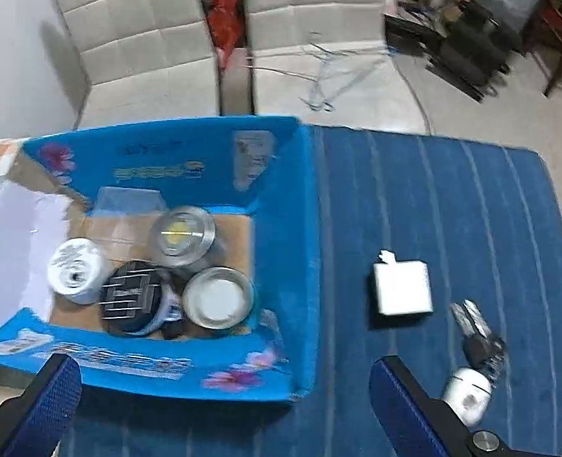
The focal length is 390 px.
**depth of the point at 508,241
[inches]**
Around 16.8 in.

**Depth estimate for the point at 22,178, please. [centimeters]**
It's 38.6 cm away.

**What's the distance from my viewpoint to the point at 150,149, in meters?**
Somewhere near 0.394 m.

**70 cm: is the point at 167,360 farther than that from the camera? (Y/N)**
N

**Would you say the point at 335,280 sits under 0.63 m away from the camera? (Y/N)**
Y

